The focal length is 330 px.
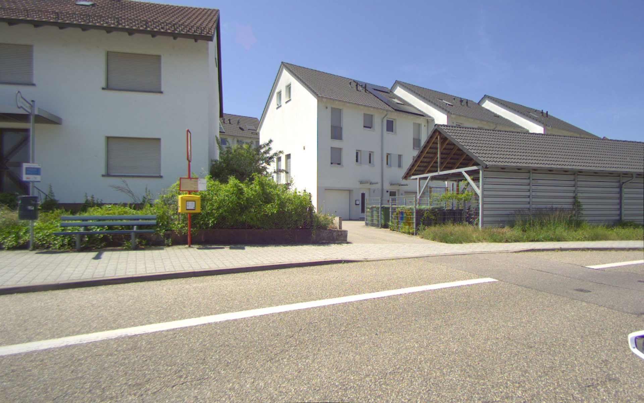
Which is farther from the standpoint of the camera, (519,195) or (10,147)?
(519,195)

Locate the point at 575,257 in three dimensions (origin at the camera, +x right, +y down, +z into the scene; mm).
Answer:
(6924, 1424, 9109)

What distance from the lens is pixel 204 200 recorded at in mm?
9260

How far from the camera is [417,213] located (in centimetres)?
1319

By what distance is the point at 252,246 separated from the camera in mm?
9048

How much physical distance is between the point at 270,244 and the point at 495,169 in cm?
965

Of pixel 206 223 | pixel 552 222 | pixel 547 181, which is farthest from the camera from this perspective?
pixel 547 181

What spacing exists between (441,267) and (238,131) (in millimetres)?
44498

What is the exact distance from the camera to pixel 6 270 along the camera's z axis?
5.68m

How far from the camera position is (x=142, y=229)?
858cm

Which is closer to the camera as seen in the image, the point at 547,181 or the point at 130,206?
the point at 130,206

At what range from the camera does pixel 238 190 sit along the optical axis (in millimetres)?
9348

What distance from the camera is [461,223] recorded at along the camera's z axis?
13139mm

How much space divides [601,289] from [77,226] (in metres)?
11.2

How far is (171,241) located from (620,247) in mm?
14118

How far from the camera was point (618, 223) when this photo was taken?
14987mm

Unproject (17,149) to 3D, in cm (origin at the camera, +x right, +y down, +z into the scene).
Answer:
(-990, -168, 1067)

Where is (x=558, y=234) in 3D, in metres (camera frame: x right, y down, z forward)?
(8.99, 1.13, 12.69)

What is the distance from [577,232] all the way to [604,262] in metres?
5.20

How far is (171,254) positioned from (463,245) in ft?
27.8

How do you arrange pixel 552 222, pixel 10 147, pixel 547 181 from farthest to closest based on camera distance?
1. pixel 547 181
2. pixel 552 222
3. pixel 10 147

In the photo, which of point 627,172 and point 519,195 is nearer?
point 519,195

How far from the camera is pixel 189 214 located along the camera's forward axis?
9029 mm
